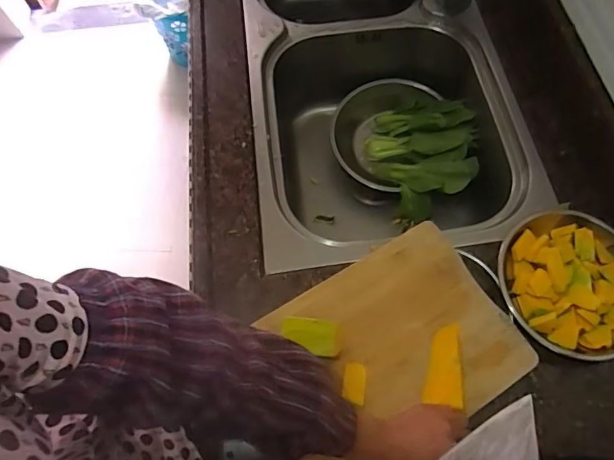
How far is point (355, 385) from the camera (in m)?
0.52
